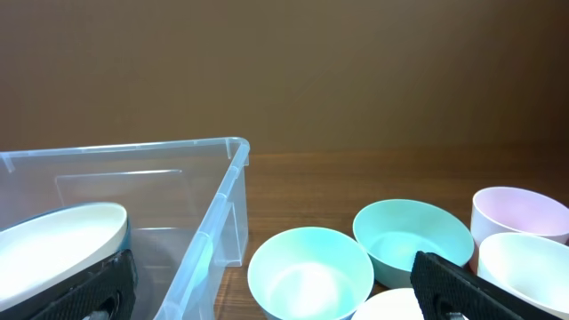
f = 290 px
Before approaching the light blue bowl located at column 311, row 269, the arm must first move 33mm right and 179mm down.
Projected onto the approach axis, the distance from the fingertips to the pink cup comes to 186mm.
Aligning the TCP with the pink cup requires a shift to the right.
